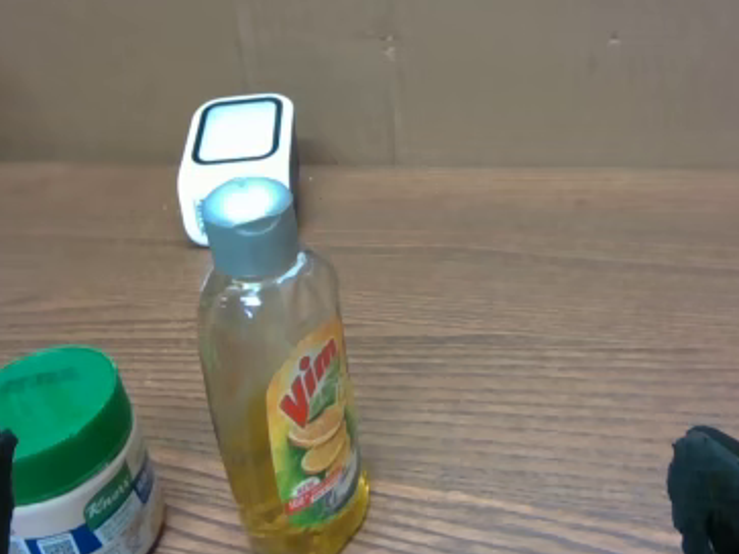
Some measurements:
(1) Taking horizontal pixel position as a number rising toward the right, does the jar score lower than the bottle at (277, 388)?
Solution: yes
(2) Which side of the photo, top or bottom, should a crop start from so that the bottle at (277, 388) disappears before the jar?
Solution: top
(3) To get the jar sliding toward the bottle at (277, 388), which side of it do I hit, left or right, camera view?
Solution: left
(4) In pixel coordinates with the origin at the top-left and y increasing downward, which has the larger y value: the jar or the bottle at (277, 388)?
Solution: the jar
